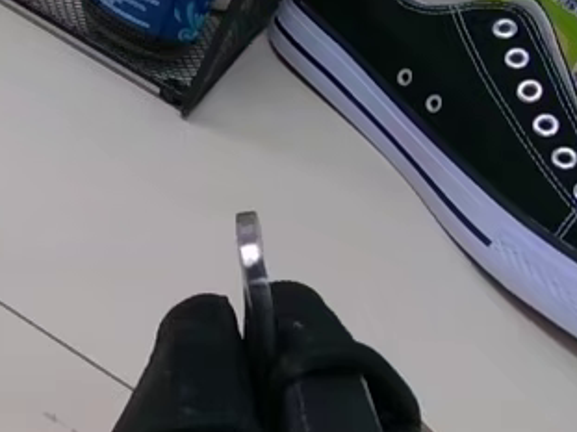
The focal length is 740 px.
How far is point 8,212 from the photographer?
9.24 inches

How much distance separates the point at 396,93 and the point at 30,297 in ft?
0.790

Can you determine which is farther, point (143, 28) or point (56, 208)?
point (143, 28)

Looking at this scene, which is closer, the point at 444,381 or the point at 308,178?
the point at 444,381

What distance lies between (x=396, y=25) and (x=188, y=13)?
11.7 centimetres

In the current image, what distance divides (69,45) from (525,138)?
217 millimetres

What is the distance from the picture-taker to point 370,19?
1.330 ft

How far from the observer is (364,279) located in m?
0.309

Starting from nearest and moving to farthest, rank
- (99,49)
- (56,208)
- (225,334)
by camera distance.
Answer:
(225,334) < (56,208) < (99,49)

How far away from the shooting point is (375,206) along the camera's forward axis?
36.1 cm

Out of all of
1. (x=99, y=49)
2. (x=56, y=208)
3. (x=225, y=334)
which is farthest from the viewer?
(x=99, y=49)

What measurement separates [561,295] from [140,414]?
0.978ft

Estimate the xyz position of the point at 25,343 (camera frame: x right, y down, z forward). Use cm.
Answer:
(-7.4, 3.6, 19.8)

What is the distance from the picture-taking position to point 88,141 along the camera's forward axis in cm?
28.7

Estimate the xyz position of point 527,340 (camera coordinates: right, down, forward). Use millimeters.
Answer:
(102, 55, 336)

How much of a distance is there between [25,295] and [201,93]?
0.157m

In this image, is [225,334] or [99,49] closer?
[225,334]

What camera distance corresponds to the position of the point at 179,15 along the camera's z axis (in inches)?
13.33

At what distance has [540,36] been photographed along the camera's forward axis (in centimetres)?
38.4

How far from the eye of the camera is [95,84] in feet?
1.057

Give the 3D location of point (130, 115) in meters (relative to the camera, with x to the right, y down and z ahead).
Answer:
(-0.069, -0.044, 0.316)

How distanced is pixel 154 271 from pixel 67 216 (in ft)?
0.119

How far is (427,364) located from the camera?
28.6cm
